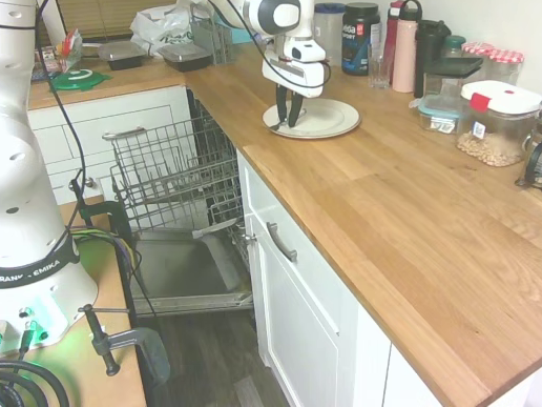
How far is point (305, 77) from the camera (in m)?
0.925
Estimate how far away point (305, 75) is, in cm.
92.1
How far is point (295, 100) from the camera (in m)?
0.984
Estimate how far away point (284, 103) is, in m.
1.044
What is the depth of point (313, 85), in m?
0.923
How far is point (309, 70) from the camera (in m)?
0.907
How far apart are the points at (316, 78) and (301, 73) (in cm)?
3.9
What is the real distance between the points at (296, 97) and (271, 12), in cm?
21.9
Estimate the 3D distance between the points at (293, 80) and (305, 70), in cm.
6.0
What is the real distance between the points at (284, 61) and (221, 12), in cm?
17.2
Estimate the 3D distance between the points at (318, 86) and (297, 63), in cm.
6.9
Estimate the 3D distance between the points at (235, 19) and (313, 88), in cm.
22.1
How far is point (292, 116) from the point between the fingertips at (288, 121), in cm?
4.3
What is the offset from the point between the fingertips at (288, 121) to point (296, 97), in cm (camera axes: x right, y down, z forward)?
2.4, -5.2, -6.7
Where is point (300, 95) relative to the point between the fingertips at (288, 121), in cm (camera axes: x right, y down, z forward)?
3.4, -5.7, -6.6
